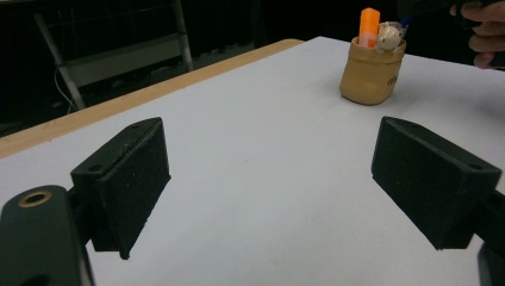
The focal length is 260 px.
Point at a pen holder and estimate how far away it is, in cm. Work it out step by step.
Position in the image: (372, 67)
Edge pixels: (346, 63), (397, 76)
Apparent size = √((397 − 346)² + (76 − 63)²) = 53 px
Real size ≈ 7.1 cm
Depth = focal length × real size / apparent size = 260 × 7.1 / 53 = 34.8 cm
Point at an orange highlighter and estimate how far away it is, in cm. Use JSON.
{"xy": [371, 14], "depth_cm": 36.2}
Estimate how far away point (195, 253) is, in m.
0.199
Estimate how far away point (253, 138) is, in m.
0.315
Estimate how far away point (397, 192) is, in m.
0.093
